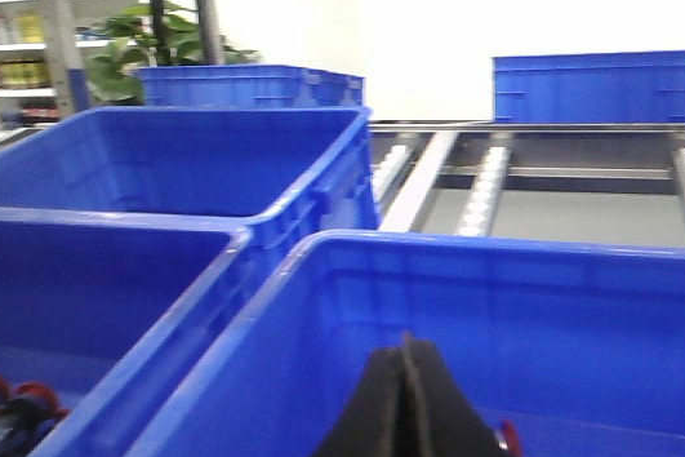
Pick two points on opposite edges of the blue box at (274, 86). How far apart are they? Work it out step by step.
True size: about 64.1 cm
Edges: (143, 86), (361, 86)
Size in pixels = 361 - 143 = 218 px
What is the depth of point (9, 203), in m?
0.777
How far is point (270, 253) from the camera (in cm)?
54.3
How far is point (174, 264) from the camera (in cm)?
55.5
